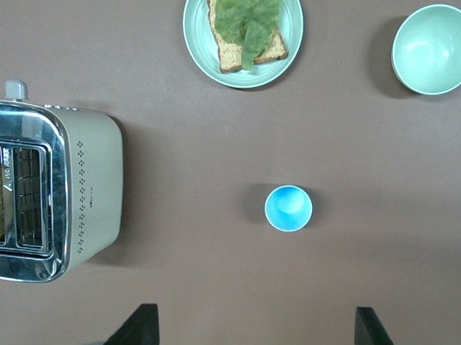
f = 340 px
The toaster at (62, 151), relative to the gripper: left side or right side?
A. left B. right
A

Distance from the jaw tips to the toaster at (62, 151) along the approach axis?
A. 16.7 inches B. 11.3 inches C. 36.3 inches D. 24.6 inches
B

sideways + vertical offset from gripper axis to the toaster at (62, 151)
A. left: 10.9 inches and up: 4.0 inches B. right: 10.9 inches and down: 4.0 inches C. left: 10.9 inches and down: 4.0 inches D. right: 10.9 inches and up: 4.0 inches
A

